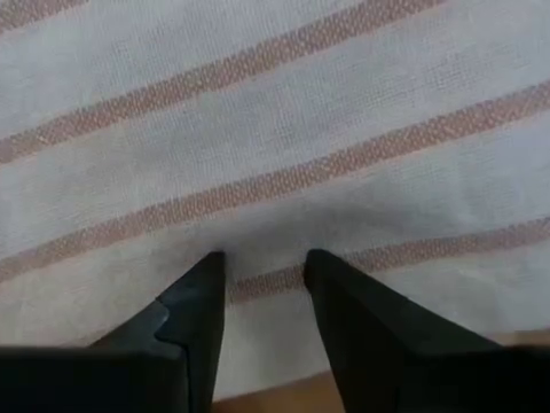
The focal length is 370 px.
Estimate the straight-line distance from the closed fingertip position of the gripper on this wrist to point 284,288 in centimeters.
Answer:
0.6

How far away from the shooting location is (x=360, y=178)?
0.099 meters

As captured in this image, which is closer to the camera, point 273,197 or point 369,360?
point 369,360

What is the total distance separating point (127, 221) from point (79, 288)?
2.7 cm

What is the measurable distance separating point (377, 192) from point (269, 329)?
5.0 cm

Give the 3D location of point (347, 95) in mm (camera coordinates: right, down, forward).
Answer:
(18, -27, 94)

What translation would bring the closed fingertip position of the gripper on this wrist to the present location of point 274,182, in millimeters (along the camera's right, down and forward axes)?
(1, -25, -10)

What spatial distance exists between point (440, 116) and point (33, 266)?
11.9cm

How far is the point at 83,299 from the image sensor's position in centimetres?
10.6

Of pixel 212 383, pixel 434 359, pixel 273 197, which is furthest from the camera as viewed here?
pixel 273 197

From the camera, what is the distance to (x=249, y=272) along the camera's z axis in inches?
4.16

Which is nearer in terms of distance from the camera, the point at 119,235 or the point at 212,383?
the point at 212,383

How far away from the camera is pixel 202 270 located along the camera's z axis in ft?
0.286

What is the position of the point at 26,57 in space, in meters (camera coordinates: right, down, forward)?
(-0.065, -0.039, 0.090)

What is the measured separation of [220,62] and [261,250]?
5.1cm

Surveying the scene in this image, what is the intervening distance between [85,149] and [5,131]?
2.3cm

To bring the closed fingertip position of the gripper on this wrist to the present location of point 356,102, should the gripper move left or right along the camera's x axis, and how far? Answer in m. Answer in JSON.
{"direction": "right", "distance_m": 0.021}

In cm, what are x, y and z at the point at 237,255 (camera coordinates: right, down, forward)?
(-1.1, 1.4, 10.4)

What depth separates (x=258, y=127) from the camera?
0.315ft

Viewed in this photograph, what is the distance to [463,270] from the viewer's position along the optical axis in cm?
10.8

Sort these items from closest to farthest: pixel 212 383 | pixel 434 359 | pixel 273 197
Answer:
pixel 434 359 < pixel 212 383 < pixel 273 197

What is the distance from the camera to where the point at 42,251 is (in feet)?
0.336

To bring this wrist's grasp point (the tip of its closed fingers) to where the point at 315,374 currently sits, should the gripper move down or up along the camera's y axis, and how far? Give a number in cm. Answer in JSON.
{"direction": "down", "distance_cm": 3.2}

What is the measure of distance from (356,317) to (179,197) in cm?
5.4

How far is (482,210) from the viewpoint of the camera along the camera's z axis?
10.1 centimetres

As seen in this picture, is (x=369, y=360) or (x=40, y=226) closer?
(x=369, y=360)

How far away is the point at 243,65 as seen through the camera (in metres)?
0.092
